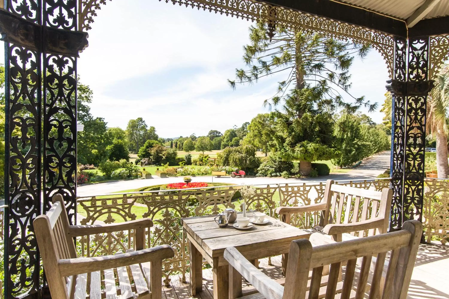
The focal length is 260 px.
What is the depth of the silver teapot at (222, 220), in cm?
197.7
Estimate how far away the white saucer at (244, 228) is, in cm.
192.3
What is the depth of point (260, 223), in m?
2.029
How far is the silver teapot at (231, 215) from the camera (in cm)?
202.9
